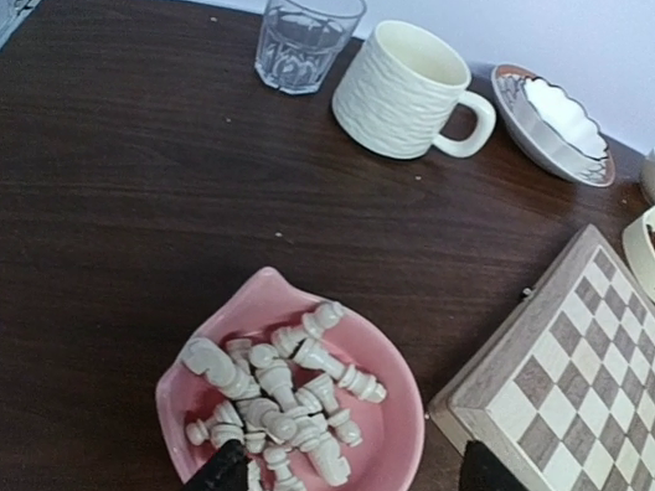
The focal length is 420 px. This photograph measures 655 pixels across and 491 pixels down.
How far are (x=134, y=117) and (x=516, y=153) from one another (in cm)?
39.6

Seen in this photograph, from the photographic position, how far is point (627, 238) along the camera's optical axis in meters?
0.430

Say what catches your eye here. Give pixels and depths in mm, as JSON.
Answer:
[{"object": "pink bowl", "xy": [406, 434], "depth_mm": 195}, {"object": "board", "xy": [588, 396], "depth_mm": 261}]

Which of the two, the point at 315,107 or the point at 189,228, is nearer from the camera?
the point at 189,228

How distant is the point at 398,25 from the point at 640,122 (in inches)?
23.86

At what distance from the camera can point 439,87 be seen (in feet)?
0.950

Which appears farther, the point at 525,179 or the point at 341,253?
the point at 525,179

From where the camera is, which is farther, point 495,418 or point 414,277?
point 414,277

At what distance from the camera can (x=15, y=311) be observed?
0.191 m

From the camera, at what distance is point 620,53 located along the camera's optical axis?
19.22 inches

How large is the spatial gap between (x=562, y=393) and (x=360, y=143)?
0.838ft

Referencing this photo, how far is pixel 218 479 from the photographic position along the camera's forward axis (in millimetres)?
74

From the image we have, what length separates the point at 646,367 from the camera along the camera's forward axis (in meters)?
0.300

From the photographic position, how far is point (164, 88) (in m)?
0.313

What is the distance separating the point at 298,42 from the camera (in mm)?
313

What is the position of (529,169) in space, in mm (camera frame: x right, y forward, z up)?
(228, 431, 87)

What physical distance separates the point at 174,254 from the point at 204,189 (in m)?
0.054

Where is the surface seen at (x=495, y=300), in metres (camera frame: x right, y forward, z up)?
(0.133, 0.311, -0.044)
